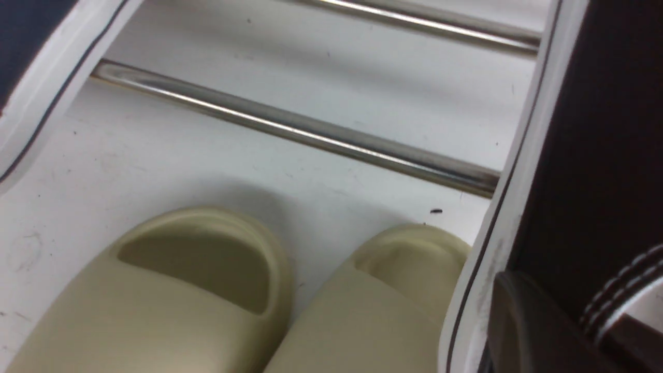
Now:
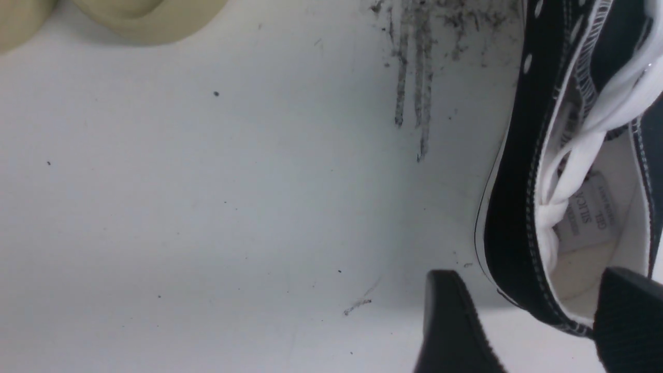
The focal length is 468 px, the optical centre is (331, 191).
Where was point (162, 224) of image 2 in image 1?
out of view
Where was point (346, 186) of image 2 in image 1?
out of view
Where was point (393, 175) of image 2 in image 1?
out of view
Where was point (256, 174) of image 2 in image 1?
out of view
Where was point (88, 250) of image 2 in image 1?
out of view
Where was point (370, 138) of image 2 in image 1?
out of view
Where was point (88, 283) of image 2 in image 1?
out of view
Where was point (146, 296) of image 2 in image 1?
out of view
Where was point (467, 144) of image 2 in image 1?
out of view
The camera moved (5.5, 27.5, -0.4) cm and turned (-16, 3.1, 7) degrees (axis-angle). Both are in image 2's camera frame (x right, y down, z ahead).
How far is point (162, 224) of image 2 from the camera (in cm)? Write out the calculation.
In image 1: out of view, so can't triangulate
Depth ≈ 26.8 cm
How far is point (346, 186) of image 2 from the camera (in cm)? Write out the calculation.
In image 1: out of view, so can't triangulate
Depth ≈ 25.9 cm
